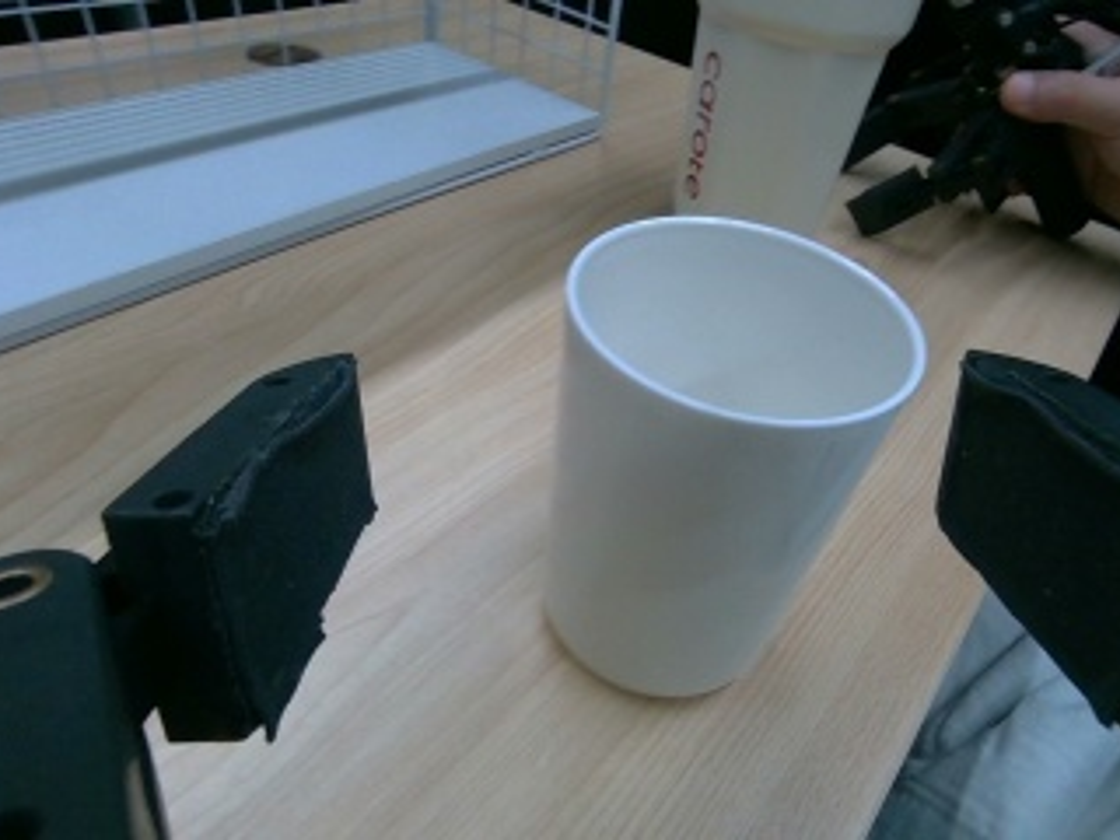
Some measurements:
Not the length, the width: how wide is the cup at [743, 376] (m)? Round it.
I'd estimate 0.06 metres.
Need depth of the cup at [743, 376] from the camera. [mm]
197 millimetres.
